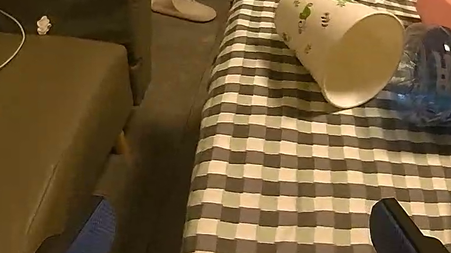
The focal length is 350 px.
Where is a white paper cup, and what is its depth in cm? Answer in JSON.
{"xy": [350, 45], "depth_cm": 20.1}
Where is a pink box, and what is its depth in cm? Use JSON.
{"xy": [443, 4], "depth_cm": 25.8}
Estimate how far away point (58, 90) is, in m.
0.519
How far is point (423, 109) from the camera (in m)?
0.200
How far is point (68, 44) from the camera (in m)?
0.599
